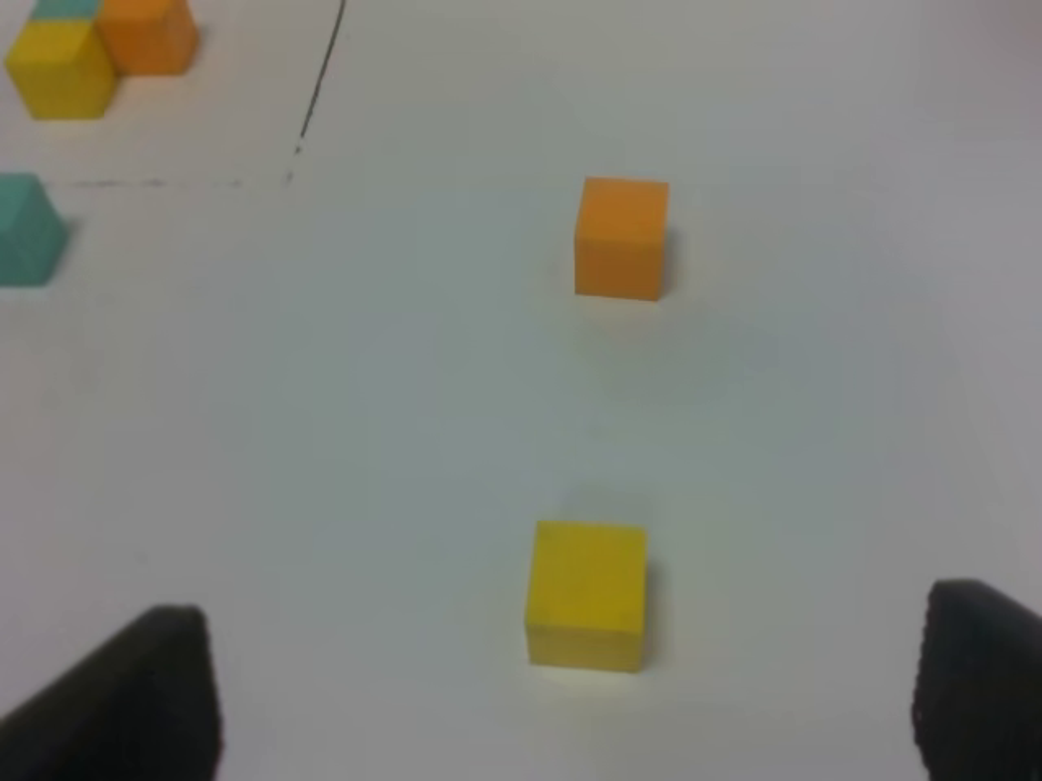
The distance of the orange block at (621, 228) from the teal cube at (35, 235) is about 9.6 in.
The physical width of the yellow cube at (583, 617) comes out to 1.3 in.
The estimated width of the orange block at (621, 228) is 1.3 in.
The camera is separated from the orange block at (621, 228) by 14.7 in.
